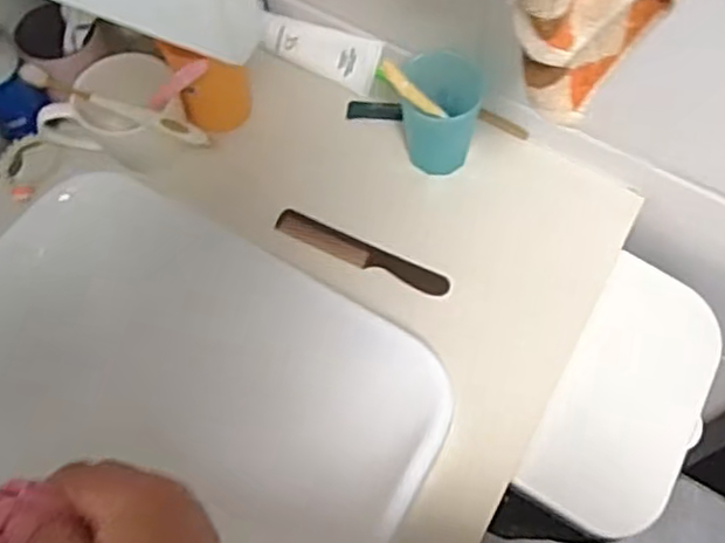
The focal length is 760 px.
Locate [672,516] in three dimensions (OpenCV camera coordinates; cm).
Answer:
(54.5, 42.2, 133.8)

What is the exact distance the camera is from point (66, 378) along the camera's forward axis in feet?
2.22

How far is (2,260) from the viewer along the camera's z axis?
674mm

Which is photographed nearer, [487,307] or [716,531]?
[487,307]

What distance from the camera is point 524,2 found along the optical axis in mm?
370

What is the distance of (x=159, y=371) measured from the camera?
0.69 meters

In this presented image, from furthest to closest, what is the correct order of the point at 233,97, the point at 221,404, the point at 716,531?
the point at 716,531 → the point at 233,97 → the point at 221,404

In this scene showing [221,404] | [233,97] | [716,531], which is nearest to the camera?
[221,404]

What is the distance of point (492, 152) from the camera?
0.75 metres

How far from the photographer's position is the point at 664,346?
2.373ft

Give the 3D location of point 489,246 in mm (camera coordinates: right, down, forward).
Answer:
(122, -25, 716)

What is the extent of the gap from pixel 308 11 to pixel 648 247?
17.67 inches

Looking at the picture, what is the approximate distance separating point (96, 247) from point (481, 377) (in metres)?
0.35

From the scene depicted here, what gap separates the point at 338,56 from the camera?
0.78 meters

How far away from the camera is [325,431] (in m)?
0.65

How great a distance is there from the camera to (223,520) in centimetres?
66.2

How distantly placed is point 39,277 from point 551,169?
1.536 feet

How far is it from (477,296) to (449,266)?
0.130ft

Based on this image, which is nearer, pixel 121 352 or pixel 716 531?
pixel 121 352

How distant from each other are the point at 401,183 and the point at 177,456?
309 mm

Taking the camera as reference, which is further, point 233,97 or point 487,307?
point 233,97

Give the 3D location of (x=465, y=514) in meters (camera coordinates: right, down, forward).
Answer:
(0.086, 0.189, 0.632)

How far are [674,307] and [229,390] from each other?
42.4 cm
